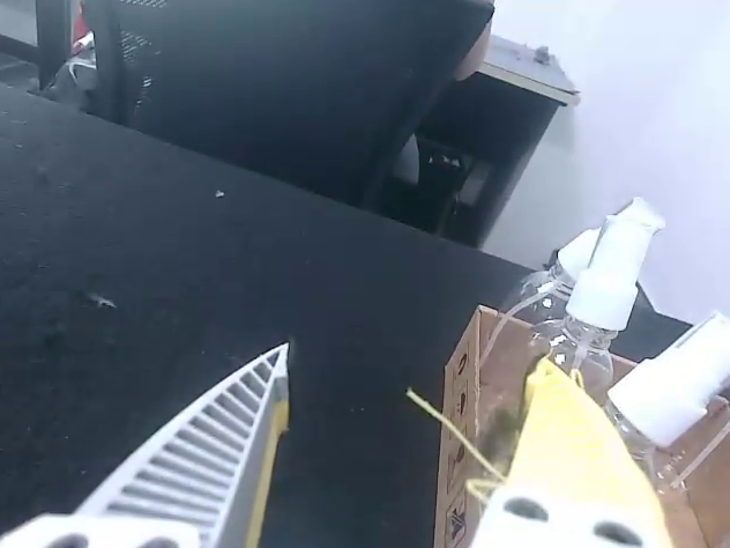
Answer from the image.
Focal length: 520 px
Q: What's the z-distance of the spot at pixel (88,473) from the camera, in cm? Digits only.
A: 23.1
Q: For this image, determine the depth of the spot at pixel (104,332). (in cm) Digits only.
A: 29.2
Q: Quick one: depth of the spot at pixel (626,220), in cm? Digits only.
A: 18.0
